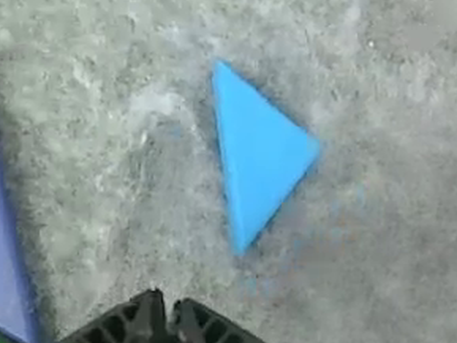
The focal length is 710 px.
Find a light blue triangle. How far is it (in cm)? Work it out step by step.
Location: (266, 154)
Endpoints: (222, 158), (318, 147)
Span in the image = sqrt((318 - 222)^2 + (158 - 147)^2) = 97 px
Physical span ≈ 2.4 cm
Depth = focal length * physical span / span in the image = 710 * 2.4 / 97 = 17.6 cm
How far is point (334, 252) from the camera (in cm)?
18.5
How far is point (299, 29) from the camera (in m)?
0.19
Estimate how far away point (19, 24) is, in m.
0.18
